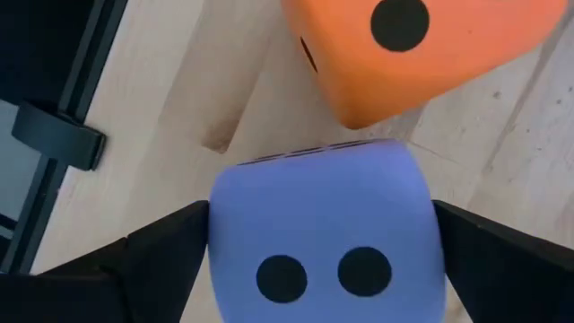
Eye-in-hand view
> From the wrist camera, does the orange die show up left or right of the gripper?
right
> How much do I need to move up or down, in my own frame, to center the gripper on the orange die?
5.7cm up
